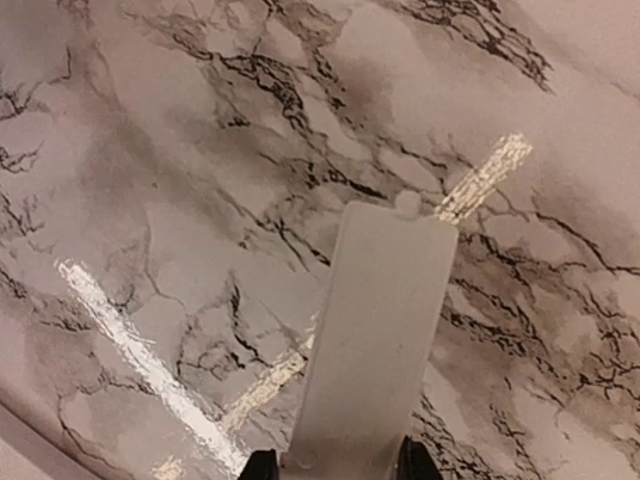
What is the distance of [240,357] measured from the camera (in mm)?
166

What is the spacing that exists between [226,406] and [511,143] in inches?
5.42

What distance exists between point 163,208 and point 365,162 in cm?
7.5

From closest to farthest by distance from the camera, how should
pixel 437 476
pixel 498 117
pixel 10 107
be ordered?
pixel 437 476, pixel 498 117, pixel 10 107

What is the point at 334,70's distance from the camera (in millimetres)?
167

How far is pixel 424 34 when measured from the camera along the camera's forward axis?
0.164 meters

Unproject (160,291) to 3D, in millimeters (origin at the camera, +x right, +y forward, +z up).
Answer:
(-58, 171, -19)

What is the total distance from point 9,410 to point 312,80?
19.2 cm

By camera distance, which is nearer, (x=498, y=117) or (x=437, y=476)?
(x=437, y=476)

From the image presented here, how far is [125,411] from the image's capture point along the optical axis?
17.1cm

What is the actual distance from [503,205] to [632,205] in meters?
0.052

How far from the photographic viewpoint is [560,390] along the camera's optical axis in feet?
0.500

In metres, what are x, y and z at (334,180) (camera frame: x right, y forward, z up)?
(0.005, 0.165, 0.020)

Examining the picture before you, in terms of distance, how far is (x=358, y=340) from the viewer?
95 millimetres

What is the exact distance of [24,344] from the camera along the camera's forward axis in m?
0.178

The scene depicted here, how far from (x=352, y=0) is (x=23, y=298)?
0.180 metres

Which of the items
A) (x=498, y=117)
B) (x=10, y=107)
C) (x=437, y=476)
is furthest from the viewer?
(x=10, y=107)

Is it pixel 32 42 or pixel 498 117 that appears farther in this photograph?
pixel 32 42

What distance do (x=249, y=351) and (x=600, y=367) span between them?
127mm

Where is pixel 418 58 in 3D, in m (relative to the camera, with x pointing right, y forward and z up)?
(0.036, 0.163, 0.065)

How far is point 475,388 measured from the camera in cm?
15.6

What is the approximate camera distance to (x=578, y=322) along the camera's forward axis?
6.02 inches

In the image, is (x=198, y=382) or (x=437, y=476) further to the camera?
(x=198, y=382)
